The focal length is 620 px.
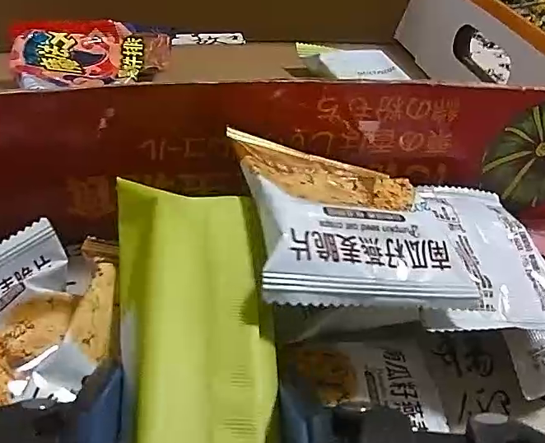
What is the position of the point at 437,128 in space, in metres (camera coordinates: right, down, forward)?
(0.065, -0.036, 0.235)

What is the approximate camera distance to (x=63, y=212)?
229 mm

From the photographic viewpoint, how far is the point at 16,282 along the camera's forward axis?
0.193 m

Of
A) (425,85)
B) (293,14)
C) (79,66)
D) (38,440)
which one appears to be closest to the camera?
(38,440)

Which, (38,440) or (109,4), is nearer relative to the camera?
(38,440)

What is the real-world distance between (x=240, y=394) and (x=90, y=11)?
343 mm

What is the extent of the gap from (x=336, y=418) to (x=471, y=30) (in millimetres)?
322

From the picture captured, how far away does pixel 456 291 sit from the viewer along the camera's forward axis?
0.166 m

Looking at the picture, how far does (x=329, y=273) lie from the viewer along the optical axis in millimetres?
154

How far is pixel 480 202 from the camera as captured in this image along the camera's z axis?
0.736ft

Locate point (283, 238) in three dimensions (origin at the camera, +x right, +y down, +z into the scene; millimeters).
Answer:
(3, 4, 158)

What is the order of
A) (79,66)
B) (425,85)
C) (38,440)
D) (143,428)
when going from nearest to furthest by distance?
(38,440) → (143,428) → (425,85) → (79,66)

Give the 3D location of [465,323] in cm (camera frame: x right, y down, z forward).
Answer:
(5.6, 2.9, 16.9)

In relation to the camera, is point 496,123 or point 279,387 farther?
point 496,123

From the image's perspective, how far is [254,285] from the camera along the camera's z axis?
5.90 inches

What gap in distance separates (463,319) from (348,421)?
82mm

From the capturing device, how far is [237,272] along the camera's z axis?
15.1cm

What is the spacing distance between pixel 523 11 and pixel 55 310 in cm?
48.9

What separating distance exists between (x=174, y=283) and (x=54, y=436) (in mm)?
56

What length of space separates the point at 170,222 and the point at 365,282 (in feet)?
0.170

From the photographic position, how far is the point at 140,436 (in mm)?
117

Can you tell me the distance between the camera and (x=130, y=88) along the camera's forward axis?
20.0 cm

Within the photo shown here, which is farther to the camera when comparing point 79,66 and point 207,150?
point 79,66
